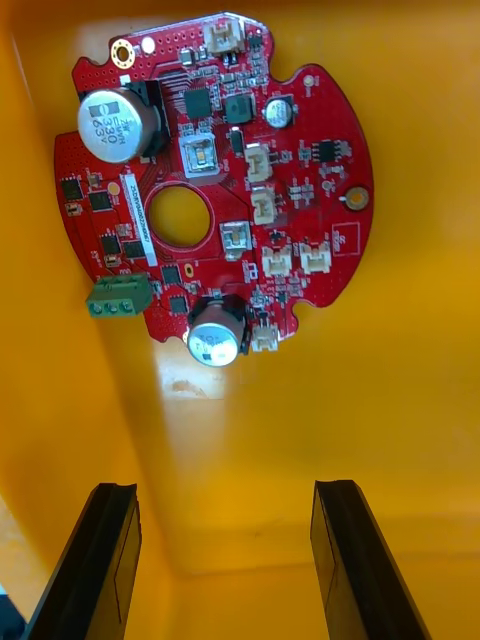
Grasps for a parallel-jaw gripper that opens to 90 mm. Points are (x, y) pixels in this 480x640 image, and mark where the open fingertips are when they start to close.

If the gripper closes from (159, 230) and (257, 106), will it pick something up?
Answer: No

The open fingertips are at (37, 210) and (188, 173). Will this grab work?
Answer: No

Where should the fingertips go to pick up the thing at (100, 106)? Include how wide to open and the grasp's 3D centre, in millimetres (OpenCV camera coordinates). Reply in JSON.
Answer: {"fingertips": [[103, 30], [152, 201]], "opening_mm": 40, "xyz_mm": [-26, -48, 100]}

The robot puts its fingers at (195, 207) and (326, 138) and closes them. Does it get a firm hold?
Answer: Yes

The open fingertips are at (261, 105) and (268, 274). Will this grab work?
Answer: No

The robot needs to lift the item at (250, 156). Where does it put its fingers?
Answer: [[209, 190], [315, 175]]

